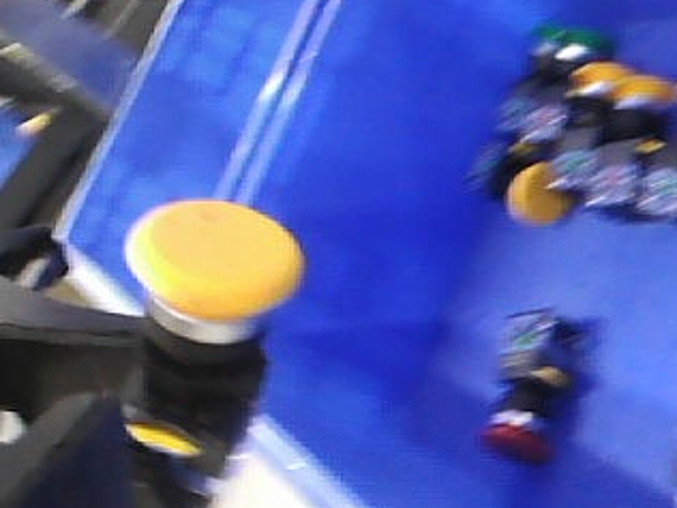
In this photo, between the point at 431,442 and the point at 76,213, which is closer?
the point at 431,442

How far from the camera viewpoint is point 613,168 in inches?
22.26

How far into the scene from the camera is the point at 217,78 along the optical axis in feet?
3.59

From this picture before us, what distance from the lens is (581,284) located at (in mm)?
592

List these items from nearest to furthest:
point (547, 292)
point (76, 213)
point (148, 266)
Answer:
1. point (148, 266)
2. point (547, 292)
3. point (76, 213)

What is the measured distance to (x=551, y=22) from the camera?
683 millimetres

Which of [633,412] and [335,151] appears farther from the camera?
[335,151]

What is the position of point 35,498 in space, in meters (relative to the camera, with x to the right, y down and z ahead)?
(-0.026, 0.021, 0.097)

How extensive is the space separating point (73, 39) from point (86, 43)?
0.01 meters

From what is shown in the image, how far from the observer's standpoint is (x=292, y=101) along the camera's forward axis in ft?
2.11

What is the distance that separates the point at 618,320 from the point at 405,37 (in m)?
0.23

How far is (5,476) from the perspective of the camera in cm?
9.9

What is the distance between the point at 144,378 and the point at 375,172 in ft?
1.38

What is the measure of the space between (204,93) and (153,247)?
0.86m

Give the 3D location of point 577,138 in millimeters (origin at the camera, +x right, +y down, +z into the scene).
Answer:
(141, -68, 608)

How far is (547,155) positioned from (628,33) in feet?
0.30

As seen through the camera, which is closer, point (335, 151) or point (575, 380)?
point (575, 380)

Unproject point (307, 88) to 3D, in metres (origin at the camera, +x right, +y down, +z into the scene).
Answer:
(-0.019, -0.102, 0.645)

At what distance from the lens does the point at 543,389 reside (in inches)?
22.24

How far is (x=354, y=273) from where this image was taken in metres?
0.67

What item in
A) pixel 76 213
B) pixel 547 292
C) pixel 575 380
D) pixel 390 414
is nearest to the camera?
pixel 575 380

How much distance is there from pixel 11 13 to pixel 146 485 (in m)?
0.86

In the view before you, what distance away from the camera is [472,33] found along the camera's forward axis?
0.69m
